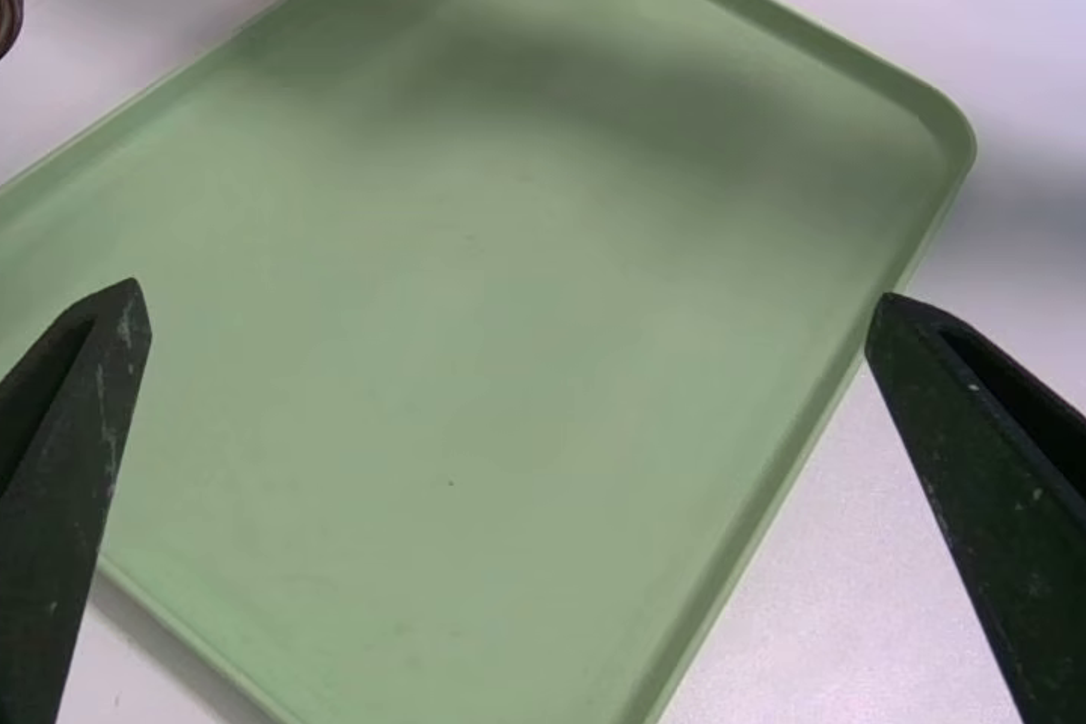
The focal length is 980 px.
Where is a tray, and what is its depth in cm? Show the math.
Position in the image: (519, 210)
Opposite edges: (92, 128), (766, 517)
Size in the image = √((766 − 92)² + (517 − 128)²) = 778 px
True size ≈ 27.1 cm
Distance from the camera = focal length × true size ÷ size in the image = 980 × 27.1 ÷ 778 = 34.1 cm
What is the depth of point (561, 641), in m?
0.28
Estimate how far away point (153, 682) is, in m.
0.26
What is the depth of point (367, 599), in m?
0.28
